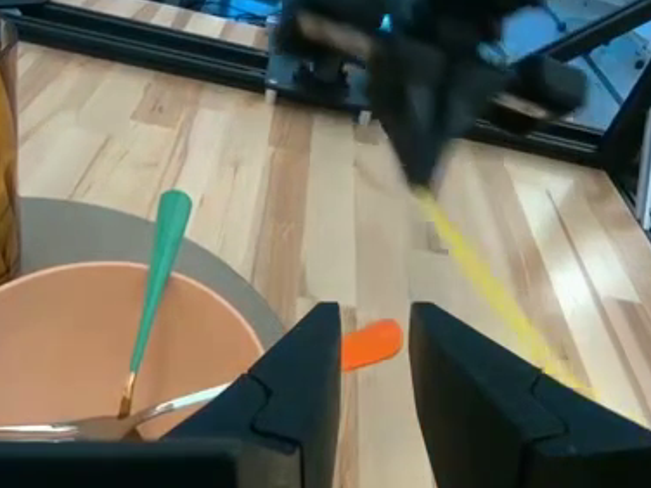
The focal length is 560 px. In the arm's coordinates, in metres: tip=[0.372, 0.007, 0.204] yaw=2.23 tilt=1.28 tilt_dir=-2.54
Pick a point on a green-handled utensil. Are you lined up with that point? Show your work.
Green-handled utensil: pixel (154, 288)
Spot straight below the gripper: below the picture
Error right in the picture ≈ -0.078 m
Error up in the picture ≈ 0.138 m
Picture right, in the arm's axes = (cos(yaw), sin(yaw)) = (cos(2.23), sin(2.23)) = (-0.612, 0.790)
Picture up, in the arm's axes = (-sin(yaw), cos(yaw)) = (-0.790, -0.612)
Move = error right * picture right + error up * picture up = -0.078 * (-0.612, 0.790) + 0.138 * (-0.790, -0.612) = (-0.061, -0.146) m
Target = tip + move = (0.372, 0.007) + (-0.061, -0.146) = (0.311, -0.139) m
Length of the move = sqrt((-0.061)^2 + (-0.146)^2) = 0.158 m
Lined up (within 0.02 m)? 0.158 >= 0.02, so no
